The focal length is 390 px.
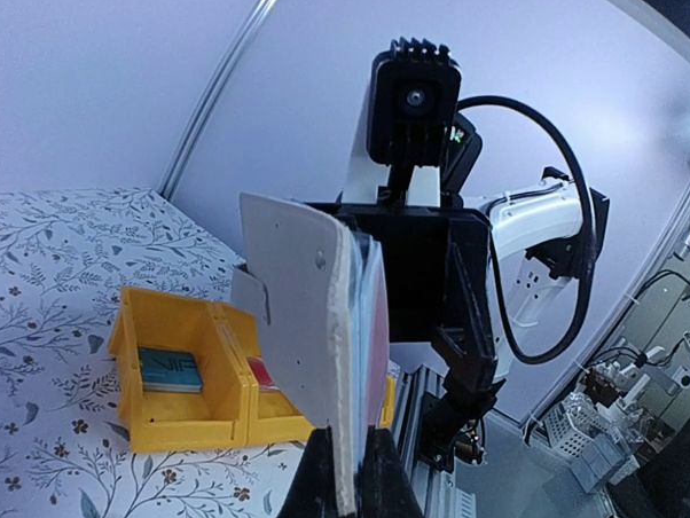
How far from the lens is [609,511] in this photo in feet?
1.97

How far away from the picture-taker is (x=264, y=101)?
817mm

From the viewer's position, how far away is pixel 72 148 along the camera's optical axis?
57.1 cm

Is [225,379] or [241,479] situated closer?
[241,479]

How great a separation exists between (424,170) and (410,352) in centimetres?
65.2

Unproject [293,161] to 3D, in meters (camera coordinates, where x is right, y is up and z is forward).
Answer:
(-0.111, 0.211, 0.822)

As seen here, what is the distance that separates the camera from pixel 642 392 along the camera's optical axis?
1.03 m

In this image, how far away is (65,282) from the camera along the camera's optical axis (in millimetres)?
427

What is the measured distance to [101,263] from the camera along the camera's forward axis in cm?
51.1

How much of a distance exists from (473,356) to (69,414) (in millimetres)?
361

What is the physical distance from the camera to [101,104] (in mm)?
577

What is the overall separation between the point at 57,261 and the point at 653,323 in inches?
43.55

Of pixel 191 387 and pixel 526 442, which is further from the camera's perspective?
pixel 526 442

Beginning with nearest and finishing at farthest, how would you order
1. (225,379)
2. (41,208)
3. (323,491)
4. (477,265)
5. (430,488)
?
(323,491)
(477,265)
(225,379)
(430,488)
(41,208)

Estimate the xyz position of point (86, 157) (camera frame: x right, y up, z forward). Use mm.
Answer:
(-493, 189, 615)

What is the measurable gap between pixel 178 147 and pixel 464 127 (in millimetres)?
798

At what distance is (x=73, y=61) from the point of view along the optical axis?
467 mm
